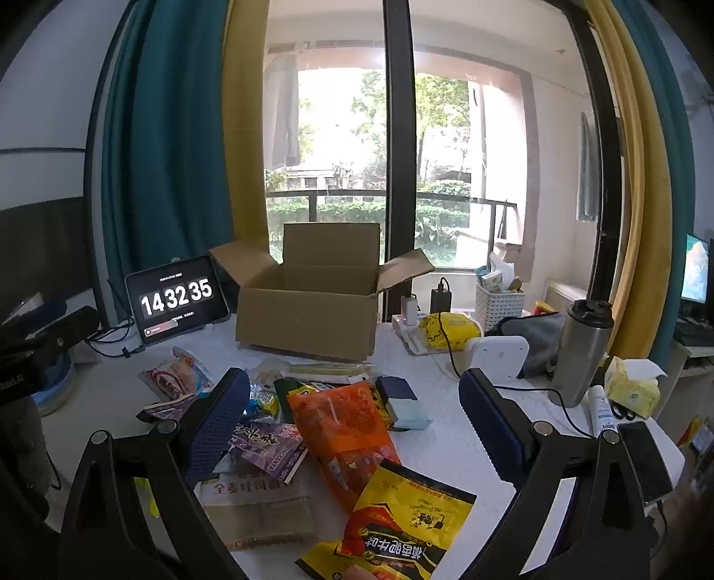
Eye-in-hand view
camera proximity point column 496, row 119 vs point column 549, row 486 ... point column 549, row 486
point column 338, row 273 distance from viewpoint (mm) ... 725
camera depth of point column 416, row 503 (mm) ... 193
distance from camera to point column 539, row 132 (mm) ... 1604
point column 164, row 367 z distance from camera (mm) ... 332
point column 298, row 362 distance to camera (mm) ... 512
dist point column 338, row 273 to point column 496, row 119 (mm) ... 2183
distance point column 416, row 503 to point column 298, row 362 (mm) ... 364
